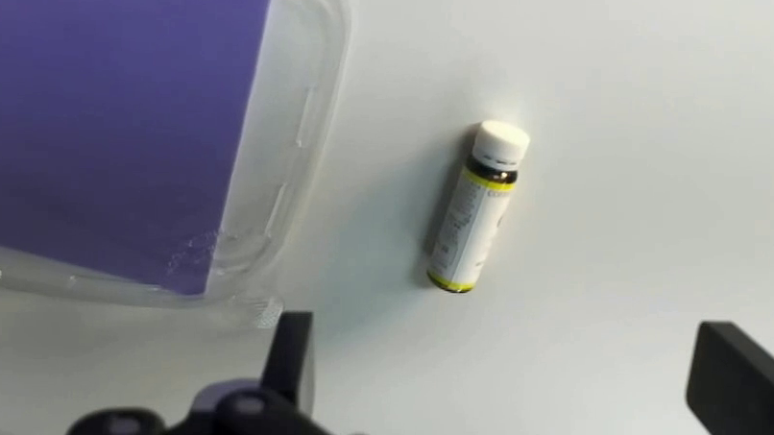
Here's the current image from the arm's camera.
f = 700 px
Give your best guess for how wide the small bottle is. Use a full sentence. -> Width-wise, the small bottle comes in at 25 millimeters.
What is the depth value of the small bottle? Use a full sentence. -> The small bottle appears at a camera distance of 313 millimeters.
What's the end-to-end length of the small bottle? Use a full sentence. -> Judging from the image, the small bottle is about 83 millimeters long.
